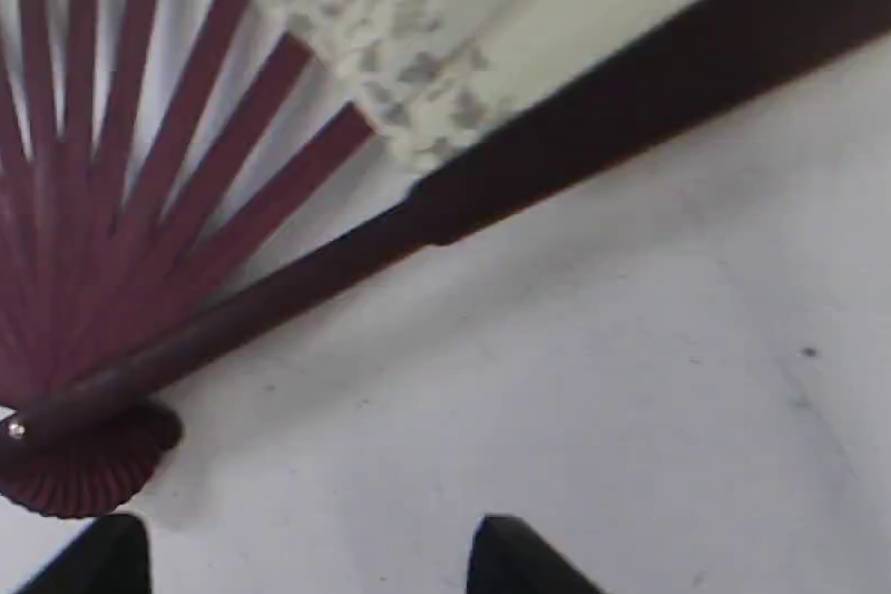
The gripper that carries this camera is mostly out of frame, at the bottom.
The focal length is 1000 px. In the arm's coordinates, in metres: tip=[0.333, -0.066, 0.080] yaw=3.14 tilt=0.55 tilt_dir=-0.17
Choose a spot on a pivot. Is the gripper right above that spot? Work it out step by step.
Pivot: at (18, 430)
Spot straight below the gripper: (532, 406)
Gap right in the picture ≈ -0.112 m
Gap up in the picture ≈ -0.019 m
Picture right, in the arm's axes = (cos(yaw), sin(yaw)) = (cos(3.14), sin(3.14)) = (-1.000, 0.002)
Picture up, in the arm's axes = (-sin(yaw), cos(yaw)) = (-0.002, -1.000)
Move = gap right × picture right + gap up × picture up = -0.112 × (-1.000, 0.002) + (-0.019) × (-0.002, -1.000) = (0.112, 0.019) m
Goal = tip + move = (0.333, -0.066) + (0.112, 0.019) = (0.445, -0.047) m
Distance to move = √(0.112² + 0.019²) = 0.114 m
Lined up (within 0.02 m)? 0.114 ≥ 0.02, so no
